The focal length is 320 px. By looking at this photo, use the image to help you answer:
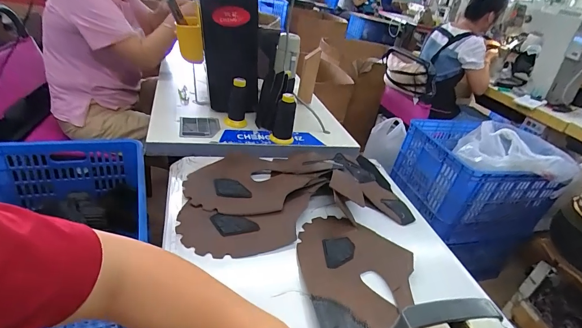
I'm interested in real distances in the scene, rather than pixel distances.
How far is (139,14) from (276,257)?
937 millimetres

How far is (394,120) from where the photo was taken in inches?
61.25

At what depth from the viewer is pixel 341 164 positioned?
73.1cm

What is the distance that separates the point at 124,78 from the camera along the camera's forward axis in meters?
1.083

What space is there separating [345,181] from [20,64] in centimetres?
106.7

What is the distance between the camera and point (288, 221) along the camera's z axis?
0.589 m

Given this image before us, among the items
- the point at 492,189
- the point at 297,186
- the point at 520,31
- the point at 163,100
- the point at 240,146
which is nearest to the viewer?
the point at 297,186

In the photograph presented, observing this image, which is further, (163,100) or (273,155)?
(163,100)

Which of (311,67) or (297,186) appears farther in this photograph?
(311,67)

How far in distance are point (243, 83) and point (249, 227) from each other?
38.3 cm

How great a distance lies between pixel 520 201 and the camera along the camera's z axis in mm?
1225

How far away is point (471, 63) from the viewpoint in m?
1.536

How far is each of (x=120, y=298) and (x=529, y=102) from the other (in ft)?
5.835

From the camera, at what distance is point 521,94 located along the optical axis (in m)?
1.536

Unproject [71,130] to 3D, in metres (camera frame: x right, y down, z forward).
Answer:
(-0.709, -0.107, 1.049)

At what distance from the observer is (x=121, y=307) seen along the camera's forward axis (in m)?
0.324

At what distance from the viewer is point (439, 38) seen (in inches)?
63.57

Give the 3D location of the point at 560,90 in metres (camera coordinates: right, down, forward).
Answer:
(1.214, -0.329, 1.461)

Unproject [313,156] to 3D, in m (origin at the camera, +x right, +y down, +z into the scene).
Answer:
(0.054, -0.018, 0.773)

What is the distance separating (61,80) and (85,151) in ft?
0.774

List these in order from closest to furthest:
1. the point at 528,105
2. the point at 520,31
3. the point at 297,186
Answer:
the point at 297,186 < the point at 528,105 < the point at 520,31

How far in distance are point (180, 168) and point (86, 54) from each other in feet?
1.844

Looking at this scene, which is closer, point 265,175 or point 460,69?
point 265,175
